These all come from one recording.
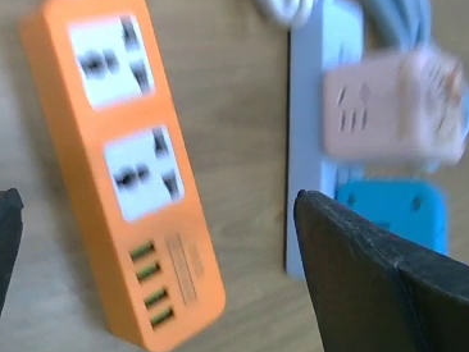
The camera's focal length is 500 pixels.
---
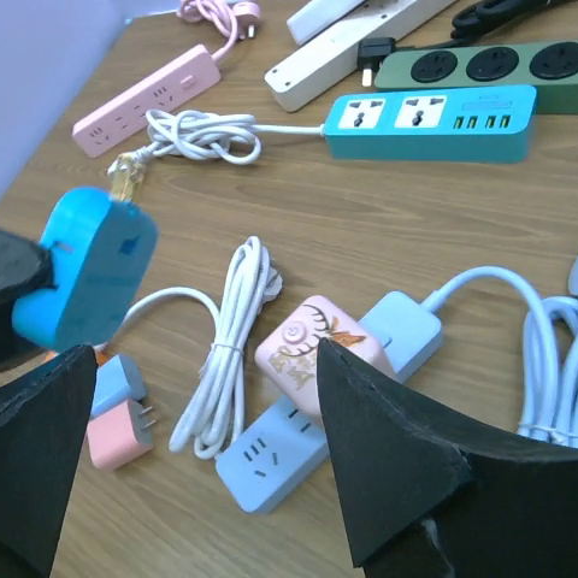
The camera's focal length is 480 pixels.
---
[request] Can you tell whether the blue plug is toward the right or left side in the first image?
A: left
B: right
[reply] B
